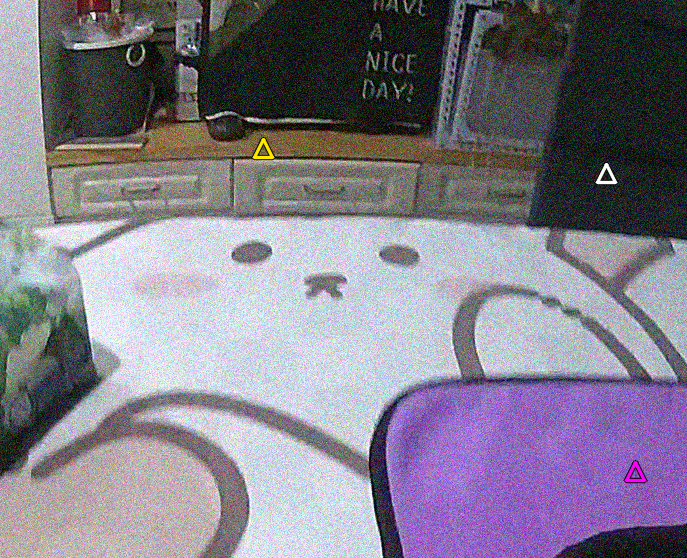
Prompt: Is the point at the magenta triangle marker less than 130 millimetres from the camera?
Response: No

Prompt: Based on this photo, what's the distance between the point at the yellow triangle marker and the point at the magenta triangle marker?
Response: ~1761 millimetres

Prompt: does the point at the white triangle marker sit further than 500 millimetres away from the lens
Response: Yes

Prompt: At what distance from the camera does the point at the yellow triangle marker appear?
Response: ~1982 millimetres

